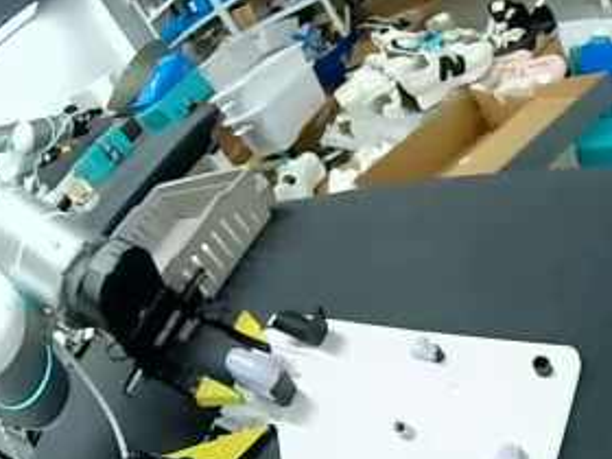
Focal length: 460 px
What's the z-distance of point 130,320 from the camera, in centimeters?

The depth is 37.1 centimeters.

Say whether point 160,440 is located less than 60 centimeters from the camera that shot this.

Yes.

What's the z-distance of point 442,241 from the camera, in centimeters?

Roughly 40.3 centimeters.

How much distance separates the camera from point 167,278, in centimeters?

Approximately 53.8 centimeters.

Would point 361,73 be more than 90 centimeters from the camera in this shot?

Yes.

